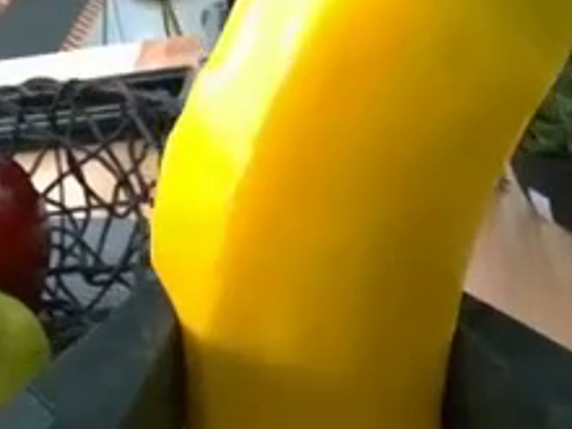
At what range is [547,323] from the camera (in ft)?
1.255

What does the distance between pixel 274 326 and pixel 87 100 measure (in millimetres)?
550

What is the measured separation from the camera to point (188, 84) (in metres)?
0.600

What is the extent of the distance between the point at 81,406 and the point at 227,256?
0.066ft

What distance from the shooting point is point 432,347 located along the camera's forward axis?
0.087 meters

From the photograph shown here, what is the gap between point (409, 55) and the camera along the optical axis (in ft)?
0.247

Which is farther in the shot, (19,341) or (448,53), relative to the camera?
(19,341)

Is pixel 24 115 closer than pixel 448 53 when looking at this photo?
No

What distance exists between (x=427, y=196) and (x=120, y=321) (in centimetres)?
3.6

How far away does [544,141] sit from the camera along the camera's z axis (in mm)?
386

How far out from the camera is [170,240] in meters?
0.092

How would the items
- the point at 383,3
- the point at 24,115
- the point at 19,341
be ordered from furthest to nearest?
1. the point at 24,115
2. the point at 19,341
3. the point at 383,3

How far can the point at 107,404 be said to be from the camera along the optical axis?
71 millimetres

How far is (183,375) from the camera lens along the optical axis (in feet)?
0.297

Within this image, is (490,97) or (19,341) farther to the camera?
(19,341)

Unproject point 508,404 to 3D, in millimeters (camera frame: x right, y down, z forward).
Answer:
(21, 18, 81)

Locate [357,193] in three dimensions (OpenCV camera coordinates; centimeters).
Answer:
(0.6, -0.2, 7.8)

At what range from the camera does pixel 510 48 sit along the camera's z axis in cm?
7.7

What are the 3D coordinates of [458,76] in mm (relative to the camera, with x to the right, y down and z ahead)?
(15, -12, 76)

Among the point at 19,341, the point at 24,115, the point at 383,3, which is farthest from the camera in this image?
the point at 24,115

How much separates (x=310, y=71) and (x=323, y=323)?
0.079 feet

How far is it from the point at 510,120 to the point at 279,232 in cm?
2.4
